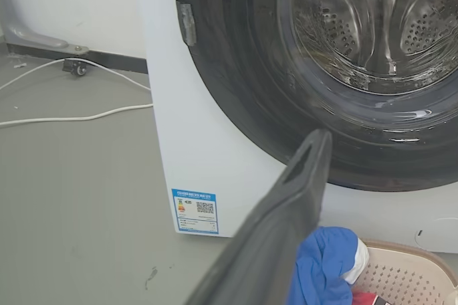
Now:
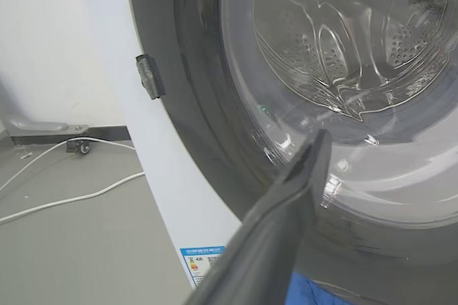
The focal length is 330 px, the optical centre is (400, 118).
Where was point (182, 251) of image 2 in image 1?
[173, 192]
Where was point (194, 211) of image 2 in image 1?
[194, 156]
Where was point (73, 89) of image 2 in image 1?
[80, 9]
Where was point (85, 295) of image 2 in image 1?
[66, 215]
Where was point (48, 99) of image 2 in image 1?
[53, 14]
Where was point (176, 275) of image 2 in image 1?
[159, 212]
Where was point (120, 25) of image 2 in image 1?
out of view
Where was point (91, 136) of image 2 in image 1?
[89, 59]
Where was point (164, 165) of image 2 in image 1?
[175, 107]
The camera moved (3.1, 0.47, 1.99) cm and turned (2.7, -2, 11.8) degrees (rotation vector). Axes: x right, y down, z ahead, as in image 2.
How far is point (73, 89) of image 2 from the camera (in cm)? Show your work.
Same point in image 1: (80, 9)
Lens distortion: too large to triangulate
Depth ≈ 89.5 cm
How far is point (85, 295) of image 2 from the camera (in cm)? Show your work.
Same point in image 1: (66, 215)
Lens distortion: too large to triangulate
Depth ≈ 57.5 cm
